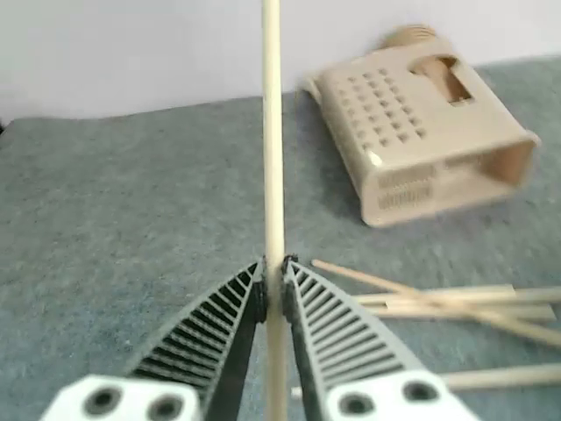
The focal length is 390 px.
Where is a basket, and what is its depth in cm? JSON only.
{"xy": [421, 132], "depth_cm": 33.1}
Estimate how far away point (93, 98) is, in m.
0.531
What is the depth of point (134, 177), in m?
0.455
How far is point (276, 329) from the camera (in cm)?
14.1
